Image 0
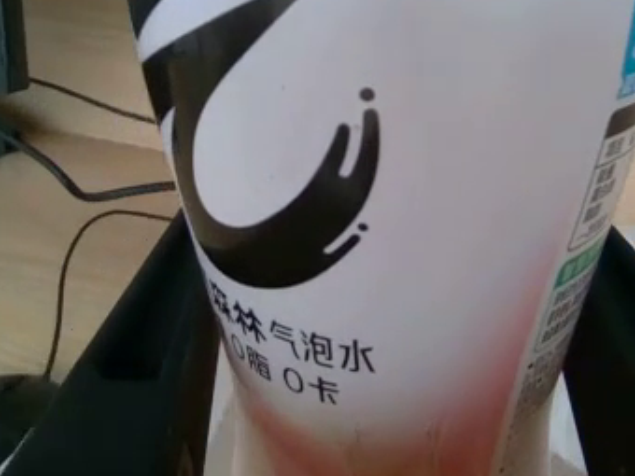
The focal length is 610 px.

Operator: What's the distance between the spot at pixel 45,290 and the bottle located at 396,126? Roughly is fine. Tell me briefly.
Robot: About 0.32 meters apart.
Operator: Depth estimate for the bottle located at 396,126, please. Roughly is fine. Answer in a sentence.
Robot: The bottle located at 396,126 sits about 0.06 meters away.
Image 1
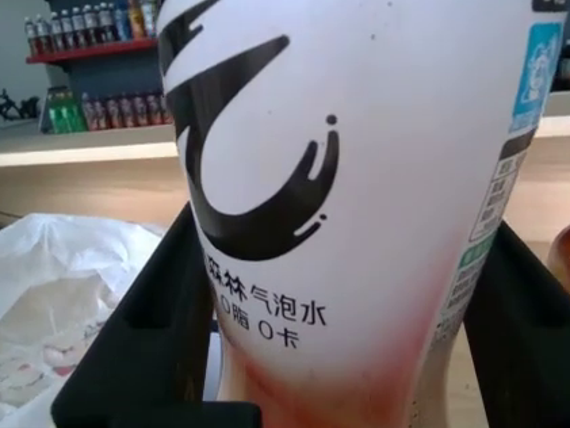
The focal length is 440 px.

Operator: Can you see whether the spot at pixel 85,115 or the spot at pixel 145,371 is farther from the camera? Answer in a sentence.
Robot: My answer is the spot at pixel 85,115.
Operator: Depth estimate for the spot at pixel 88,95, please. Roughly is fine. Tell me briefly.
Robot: Roughly 2.43 meters from the viewpoint.
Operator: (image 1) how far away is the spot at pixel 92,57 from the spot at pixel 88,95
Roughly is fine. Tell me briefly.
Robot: Roughly 0.21 meters in a straight line.
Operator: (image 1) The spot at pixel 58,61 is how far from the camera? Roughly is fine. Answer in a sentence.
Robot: The depth is 2.36 meters.
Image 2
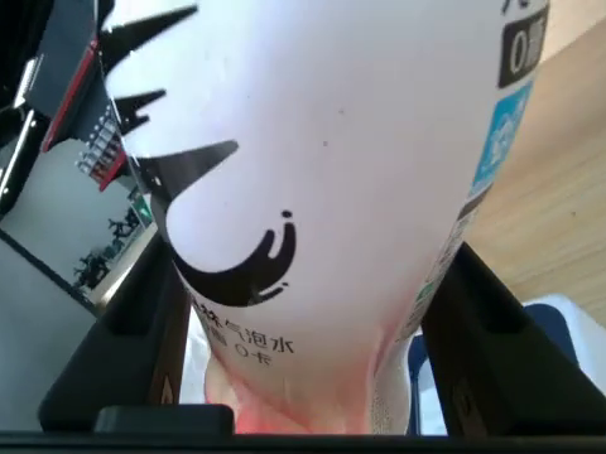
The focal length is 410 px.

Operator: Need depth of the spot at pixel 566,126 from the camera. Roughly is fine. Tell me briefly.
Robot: Close to 0.35 meters.
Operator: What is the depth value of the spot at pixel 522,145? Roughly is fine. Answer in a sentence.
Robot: It's roughly 0.38 meters from the lens.
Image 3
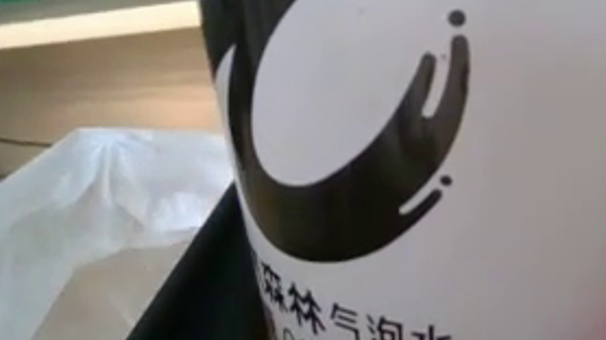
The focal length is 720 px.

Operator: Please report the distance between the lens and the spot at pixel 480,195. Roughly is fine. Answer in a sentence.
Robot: The depth is 0.07 meters.
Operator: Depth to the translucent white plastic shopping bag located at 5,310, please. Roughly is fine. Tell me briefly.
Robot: About 0.44 meters from the camera.
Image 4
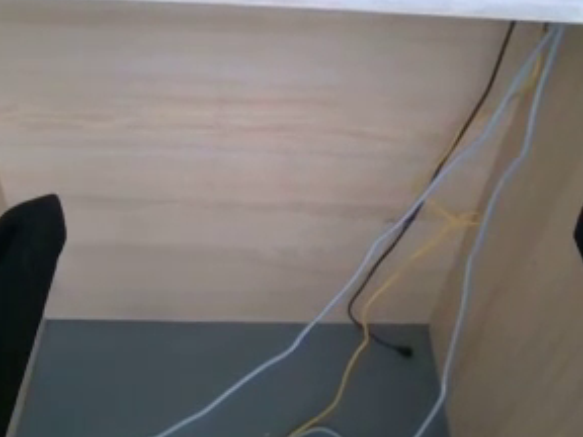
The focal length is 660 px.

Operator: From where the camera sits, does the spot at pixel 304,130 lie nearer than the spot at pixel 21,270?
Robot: No
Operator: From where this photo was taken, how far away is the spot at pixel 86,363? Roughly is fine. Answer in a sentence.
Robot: The camera is 1.26 meters from the spot at pixel 86,363.
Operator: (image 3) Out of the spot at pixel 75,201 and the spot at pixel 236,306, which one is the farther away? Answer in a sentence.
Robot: The spot at pixel 75,201 sits farther back.
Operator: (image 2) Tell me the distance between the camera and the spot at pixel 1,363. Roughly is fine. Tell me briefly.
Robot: Roughly 0.70 meters from the viewpoint.
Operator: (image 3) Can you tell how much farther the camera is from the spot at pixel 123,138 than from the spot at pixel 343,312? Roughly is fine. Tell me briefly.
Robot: 0.38 meters.
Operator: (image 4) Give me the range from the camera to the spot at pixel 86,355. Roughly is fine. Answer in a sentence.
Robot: The camera is 1.27 meters from the spot at pixel 86,355.
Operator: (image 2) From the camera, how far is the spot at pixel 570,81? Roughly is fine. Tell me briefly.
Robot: Roughly 0.38 meters from the viewpoint.
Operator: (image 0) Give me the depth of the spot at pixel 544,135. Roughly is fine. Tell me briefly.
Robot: About 0.06 meters from the camera.
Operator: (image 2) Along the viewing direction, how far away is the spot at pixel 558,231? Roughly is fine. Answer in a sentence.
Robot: That's 0.30 meters.
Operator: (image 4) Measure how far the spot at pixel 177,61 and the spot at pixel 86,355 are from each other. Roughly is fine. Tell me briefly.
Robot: Roughly 0.64 meters.
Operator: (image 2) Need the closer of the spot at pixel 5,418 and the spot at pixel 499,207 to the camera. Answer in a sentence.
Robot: Pretty sure it's the spot at pixel 499,207.
